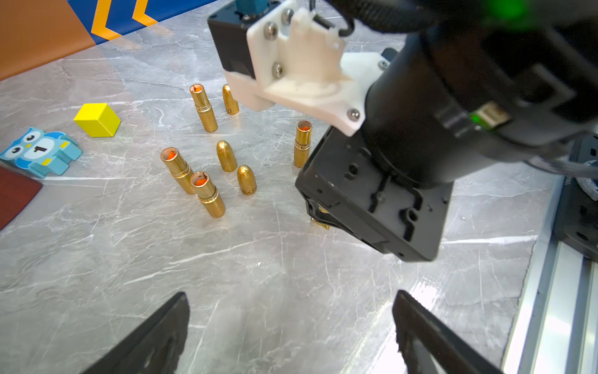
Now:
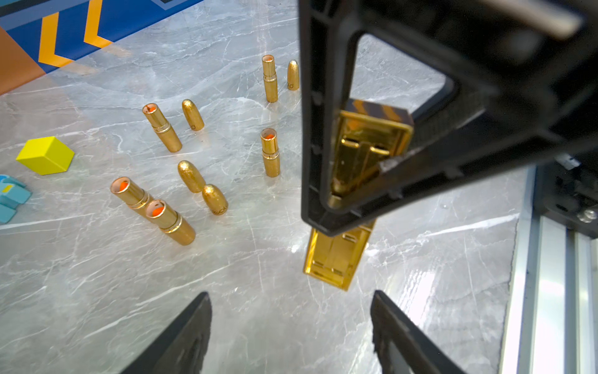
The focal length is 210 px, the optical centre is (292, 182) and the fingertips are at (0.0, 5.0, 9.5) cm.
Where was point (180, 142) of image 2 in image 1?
[216, 123]
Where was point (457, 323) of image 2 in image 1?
[464, 326]
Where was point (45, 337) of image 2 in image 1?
[91, 278]
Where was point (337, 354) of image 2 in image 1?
[347, 335]
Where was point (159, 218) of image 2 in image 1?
[201, 188]
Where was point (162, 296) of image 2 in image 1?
[193, 259]
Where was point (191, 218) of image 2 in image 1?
[222, 195]
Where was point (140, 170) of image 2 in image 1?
[179, 144]
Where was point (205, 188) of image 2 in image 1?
[241, 168]
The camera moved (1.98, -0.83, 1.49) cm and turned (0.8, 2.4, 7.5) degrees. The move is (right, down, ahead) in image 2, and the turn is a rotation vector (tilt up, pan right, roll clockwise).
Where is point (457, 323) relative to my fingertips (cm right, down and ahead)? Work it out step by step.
In image 1: (464, 326)
Lens distortion: small
With the camera's turn undone = (464, 326) rotated by (-0.8, -2.4, -7.5) degrees = (468, 303)
Disparity in y = 303 - 323 = -20 px
Pixels from centre = 303 - 182 = 121 px
Depth = (focal length * move down - pixels from centre * move ahead) / disparity = (210 * (-0.83) - 121 * 1.49) / (-20) = (-174.3 - 180.29) / (-20) = -354.59 / (-20) = 17.7 cm
Right of the camera ≈ 14.0 cm
Down from the camera ≈ 11.1 cm
From the fingertips = (right, down, depth) - fingertips = (14.0, 11.1, 17.7) - (0.0, 5.0, 9.5) = (14.0, 6.1, 8.2) cm
Between the fingers? no
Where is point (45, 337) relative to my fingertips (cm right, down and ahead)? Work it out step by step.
In image 1: (91, 278)
Lens distortion: small
With the camera's turn undone = (91, 278) rotated by (-0.8, -2.4, -7.5) degrees = (87, 313)
Disparity in x = 87 - 45 = 42 px
Pixels from centre = 87 - 292 = -205 px
Depth = (focal length * move right - pixels from centre * move ahead) / disparity = (210 * 1.98 - (-205) * 1.49) / 42 = (415.8 - (-305.45)) / 42 = 721.25 / 42 = 17.2 cm
Right of the camera ≈ -20.3 cm
Down from the camera ≈ 11.9 cm
From the fingertips = (right, down, depth) - fingertips = (-20.3, 11.9, 17.2) - (0.0, 5.0, 9.5) = (-20.3, 6.9, 7.7) cm
Between the fingers? no
